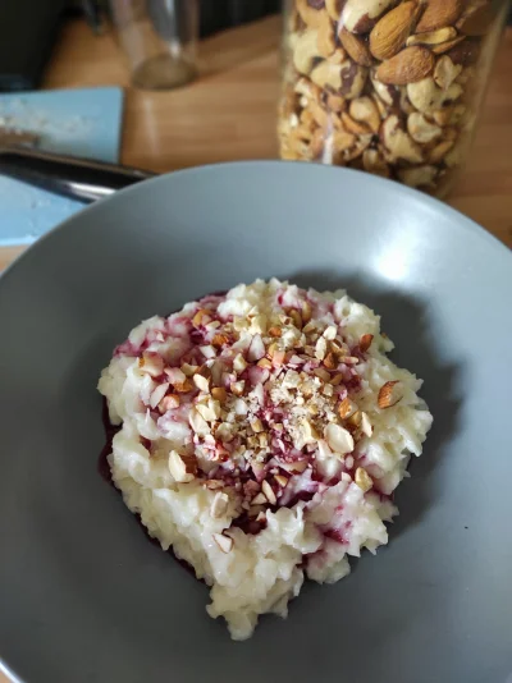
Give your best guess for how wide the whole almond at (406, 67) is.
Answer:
12 millimetres
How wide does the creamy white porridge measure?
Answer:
103 millimetres
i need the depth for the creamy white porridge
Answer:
322 millimetres
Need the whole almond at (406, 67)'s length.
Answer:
22 millimetres
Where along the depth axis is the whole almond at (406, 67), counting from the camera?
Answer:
361 millimetres
